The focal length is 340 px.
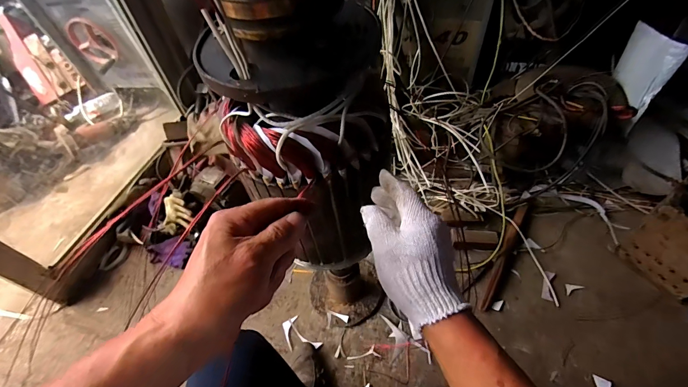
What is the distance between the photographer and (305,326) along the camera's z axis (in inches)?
36.32

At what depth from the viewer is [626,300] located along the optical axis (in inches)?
34.36

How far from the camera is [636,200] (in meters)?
1.085

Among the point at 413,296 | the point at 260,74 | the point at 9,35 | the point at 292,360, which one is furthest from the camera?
the point at 9,35

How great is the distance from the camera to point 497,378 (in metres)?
0.263

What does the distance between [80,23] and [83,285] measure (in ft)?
2.988

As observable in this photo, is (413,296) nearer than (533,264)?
Yes

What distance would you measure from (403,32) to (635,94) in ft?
2.371

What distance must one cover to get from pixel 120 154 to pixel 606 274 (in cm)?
176.1

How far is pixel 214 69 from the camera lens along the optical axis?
14.34 inches

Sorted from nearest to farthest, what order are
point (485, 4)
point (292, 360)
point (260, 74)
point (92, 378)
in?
point (92, 378) < point (260, 74) < point (292, 360) < point (485, 4)

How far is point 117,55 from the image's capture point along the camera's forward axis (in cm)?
129.0

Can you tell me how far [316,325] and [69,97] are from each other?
1.473 meters

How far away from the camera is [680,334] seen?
0.852 m

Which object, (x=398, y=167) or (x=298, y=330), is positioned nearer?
(x=298, y=330)

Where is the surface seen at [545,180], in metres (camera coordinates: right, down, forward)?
(0.687, -0.044, 1.151)

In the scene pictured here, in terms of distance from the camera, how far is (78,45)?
4.225 feet

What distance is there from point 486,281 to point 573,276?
246 millimetres

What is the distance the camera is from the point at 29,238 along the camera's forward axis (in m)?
1.088

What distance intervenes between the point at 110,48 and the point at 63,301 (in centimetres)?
90.6

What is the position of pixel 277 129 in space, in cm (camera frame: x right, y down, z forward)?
(-7.9, -7.6, 40.4)

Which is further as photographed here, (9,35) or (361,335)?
(9,35)

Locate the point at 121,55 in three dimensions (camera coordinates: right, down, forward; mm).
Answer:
(-838, -521, 1286)
